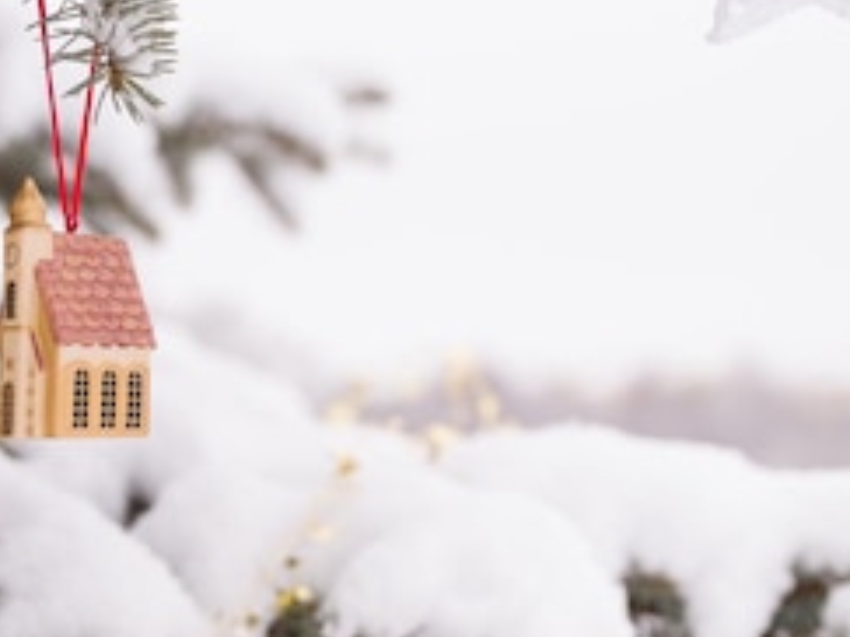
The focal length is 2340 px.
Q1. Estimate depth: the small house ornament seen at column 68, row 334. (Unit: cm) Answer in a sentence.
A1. Along the camera's viewing axis, the small house ornament seen at column 68, row 334 is 61.8 cm out.

